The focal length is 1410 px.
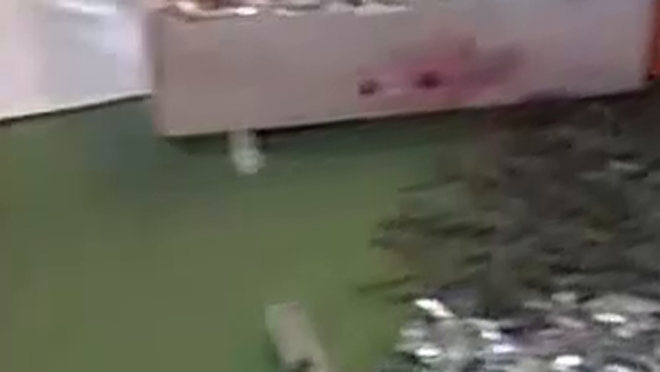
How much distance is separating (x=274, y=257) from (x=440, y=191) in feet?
0.194

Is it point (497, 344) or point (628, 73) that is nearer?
point (497, 344)

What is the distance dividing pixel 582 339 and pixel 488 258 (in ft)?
0.131

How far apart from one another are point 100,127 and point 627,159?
17.7 cm

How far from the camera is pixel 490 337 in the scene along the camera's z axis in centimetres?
42.0

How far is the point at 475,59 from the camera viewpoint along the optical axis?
1.541ft

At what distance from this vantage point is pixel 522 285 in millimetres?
432

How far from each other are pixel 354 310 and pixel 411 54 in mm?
93

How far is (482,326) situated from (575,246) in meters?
0.042

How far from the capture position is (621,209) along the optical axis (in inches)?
17.67

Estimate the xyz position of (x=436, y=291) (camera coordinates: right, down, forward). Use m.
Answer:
(0.033, 0.032, 0.435)

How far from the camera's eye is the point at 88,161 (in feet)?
1.526

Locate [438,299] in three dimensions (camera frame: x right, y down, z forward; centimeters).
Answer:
(3.3, 3.5, 43.2)

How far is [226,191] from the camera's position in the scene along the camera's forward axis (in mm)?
468

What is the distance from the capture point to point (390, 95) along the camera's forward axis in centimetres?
48.0

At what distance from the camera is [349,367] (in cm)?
41.5

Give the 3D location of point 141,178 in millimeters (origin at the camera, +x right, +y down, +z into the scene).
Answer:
(-62, -2, 466)

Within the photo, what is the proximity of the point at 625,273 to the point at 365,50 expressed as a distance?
0.113 metres

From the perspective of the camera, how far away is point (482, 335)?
42.1 centimetres
